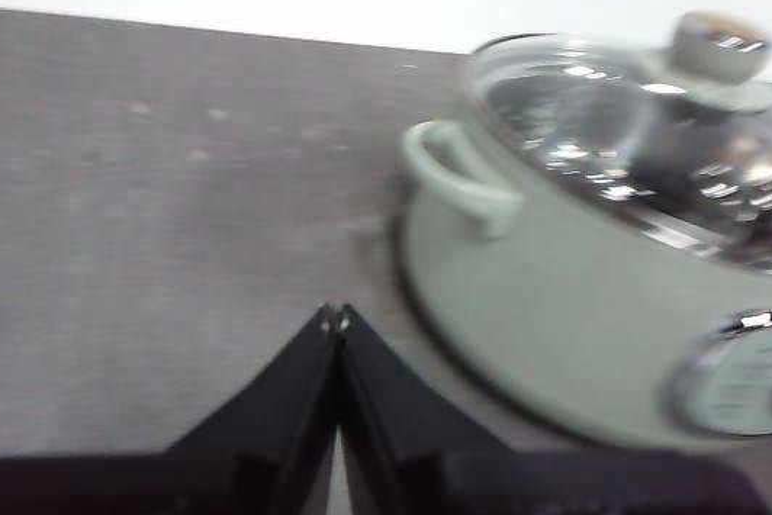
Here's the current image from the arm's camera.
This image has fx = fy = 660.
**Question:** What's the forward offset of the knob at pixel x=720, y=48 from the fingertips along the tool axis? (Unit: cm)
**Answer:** 21.1 cm

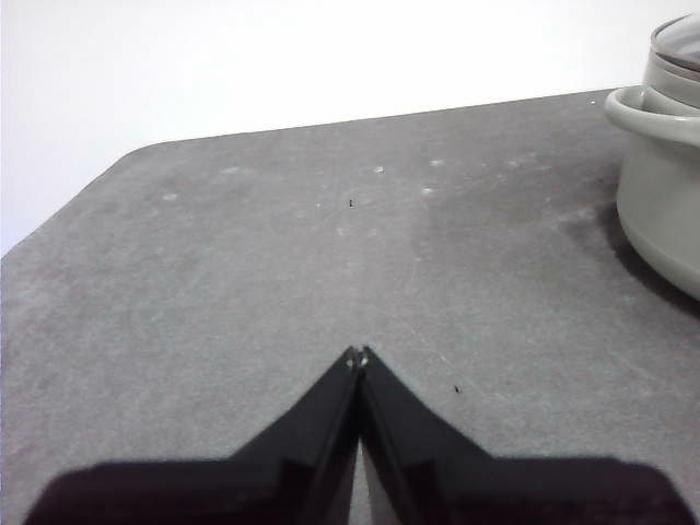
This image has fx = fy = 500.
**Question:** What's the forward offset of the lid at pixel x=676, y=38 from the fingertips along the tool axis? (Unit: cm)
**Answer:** 24.9 cm

